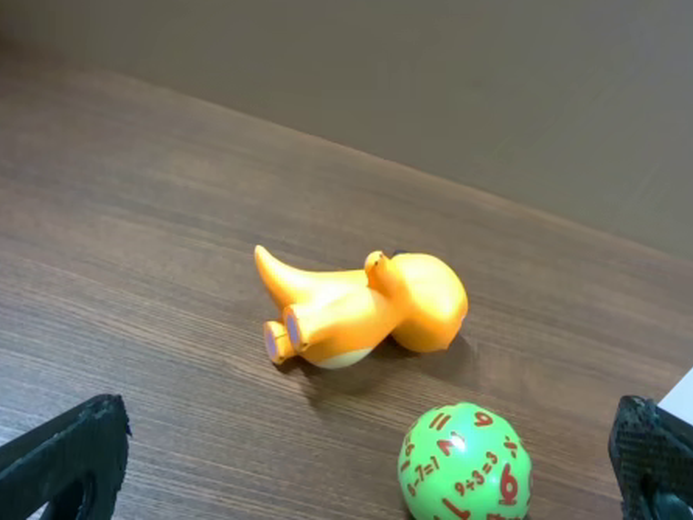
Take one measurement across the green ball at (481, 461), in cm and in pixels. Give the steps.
True size ~ 6.3 cm
Opposite edges: (398, 461), (530, 461)
Size in the image = 530 - 398 = 132 px
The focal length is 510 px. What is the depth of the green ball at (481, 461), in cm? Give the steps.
Distance = focal length * true size / size in the image = 510 * 6.3 / 132 = 24.3 cm
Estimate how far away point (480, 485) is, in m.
0.22
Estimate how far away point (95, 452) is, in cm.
8.4
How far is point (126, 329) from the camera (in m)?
0.31
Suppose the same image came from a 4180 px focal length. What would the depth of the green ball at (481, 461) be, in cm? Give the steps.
Distance = focal length * true size / size in the image = 4180 * 6.3 / 132 = 199.5 cm
